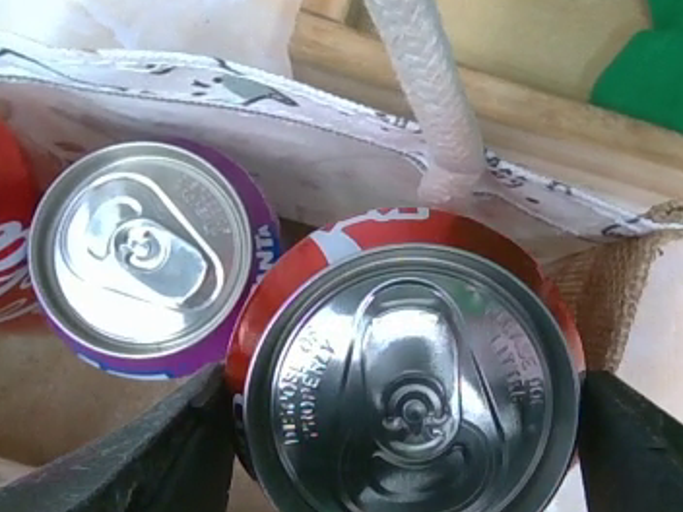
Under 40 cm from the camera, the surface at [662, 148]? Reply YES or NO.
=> YES.
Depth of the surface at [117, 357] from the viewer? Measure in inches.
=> 7.6 in.
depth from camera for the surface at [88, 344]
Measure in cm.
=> 19.3 cm.
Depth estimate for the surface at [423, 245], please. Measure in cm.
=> 12.4 cm.
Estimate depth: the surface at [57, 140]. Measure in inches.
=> 8.8 in.
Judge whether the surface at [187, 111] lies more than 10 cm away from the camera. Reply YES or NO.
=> YES.
